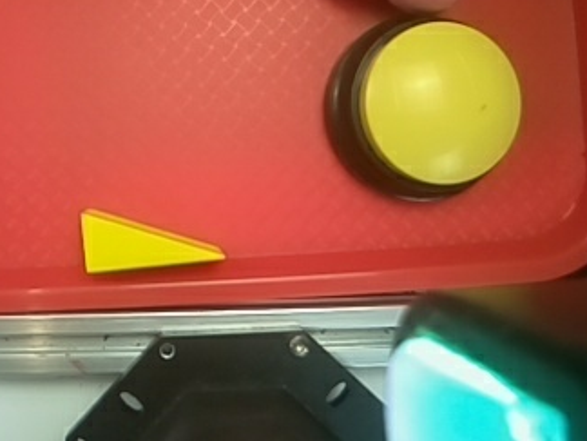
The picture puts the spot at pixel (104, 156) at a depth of 30 cm.
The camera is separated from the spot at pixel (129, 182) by 31 cm.
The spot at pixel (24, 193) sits 30 cm from the camera.
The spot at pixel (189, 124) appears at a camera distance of 31 cm.
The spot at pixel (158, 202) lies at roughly 31 cm from the camera.
